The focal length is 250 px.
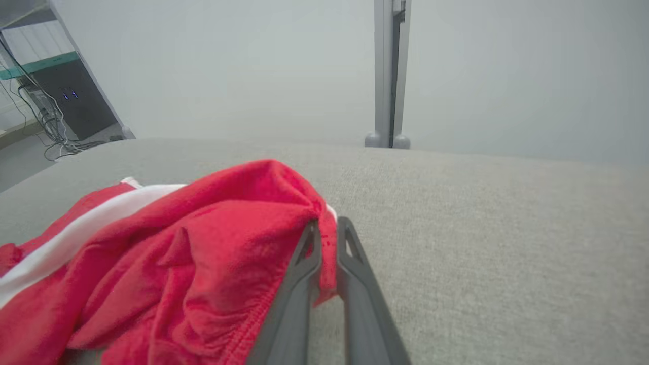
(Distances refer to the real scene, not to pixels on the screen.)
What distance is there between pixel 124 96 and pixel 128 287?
1.07 metres

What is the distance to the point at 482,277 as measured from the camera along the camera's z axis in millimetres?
151

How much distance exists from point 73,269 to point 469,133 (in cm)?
66.2

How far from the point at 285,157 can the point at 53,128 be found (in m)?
2.33

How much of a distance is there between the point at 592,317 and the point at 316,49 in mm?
625

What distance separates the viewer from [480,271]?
0.15 m

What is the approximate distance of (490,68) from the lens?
0.47 meters

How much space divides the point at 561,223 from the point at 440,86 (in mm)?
437

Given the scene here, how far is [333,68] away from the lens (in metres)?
0.58

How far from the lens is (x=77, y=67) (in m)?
1.64

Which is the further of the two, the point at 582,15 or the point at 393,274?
the point at 582,15

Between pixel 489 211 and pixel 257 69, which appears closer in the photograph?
pixel 489 211

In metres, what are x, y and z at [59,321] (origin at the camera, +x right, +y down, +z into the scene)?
(-0.132, 0.059, 0.119)

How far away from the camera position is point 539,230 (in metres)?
0.18

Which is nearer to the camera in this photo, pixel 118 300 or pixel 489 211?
pixel 118 300

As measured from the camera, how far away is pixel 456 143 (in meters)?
0.59

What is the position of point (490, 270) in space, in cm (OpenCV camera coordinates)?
(10.4, 4.2, 15.4)

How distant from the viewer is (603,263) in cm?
14.9

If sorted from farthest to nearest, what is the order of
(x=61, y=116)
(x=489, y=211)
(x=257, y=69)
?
(x=61, y=116)
(x=257, y=69)
(x=489, y=211)

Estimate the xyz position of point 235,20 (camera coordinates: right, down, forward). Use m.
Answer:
(-0.209, -0.437, 0.586)

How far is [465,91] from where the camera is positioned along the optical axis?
1.675 feet

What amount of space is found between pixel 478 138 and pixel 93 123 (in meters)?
2.48

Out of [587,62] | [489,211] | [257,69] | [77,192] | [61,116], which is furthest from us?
[61,116]
